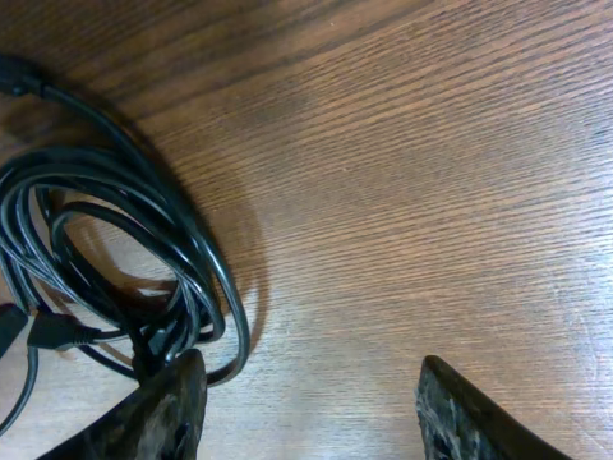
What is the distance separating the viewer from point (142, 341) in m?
0.226

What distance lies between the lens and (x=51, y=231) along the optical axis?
202 millimetres

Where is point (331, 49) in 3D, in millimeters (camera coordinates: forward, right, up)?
(137, 8, 60)

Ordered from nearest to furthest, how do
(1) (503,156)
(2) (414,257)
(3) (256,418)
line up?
1. (1) (503,156)
2. (2) (414,257)
3. (3) (256,418)

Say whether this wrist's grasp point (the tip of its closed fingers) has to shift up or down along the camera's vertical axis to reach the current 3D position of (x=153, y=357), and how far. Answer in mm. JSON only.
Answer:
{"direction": "down", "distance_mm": 34}

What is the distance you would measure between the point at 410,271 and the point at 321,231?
0.041m

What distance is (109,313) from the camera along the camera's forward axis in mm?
228

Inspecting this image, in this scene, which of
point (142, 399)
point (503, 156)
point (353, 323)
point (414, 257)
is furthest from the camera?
point (353, 323)

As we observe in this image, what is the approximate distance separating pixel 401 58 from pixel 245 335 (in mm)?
146

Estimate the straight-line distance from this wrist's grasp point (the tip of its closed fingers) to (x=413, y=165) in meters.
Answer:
0.087

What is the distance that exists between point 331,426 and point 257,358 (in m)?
0.061

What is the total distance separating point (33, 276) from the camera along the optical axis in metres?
0.241

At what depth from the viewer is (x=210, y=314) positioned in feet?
0.662

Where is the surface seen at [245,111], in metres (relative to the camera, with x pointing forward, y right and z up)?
(0.157, -0.023, 0.045)

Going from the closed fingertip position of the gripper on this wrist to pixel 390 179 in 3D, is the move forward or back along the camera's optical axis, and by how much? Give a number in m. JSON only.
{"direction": "forward", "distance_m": 0.059}

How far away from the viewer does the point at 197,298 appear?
0.199 meters

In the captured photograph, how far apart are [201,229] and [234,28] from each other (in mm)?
82

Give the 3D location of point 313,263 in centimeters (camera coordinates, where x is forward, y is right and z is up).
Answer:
(18.4, 0.3, -1.5)

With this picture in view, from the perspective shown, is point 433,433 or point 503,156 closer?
point 433,433

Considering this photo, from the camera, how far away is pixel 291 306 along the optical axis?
20.1 cm

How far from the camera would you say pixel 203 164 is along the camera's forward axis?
0.174 metres

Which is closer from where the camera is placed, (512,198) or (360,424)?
(512,198)

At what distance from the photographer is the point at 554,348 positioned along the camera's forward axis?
6.71 inches

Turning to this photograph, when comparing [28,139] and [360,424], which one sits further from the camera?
[360,424]

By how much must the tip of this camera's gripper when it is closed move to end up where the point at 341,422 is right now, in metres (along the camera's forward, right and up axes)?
(0.141, 0.019, -0.075)

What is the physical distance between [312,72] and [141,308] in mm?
163

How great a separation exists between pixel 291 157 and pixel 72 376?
0.246 metres
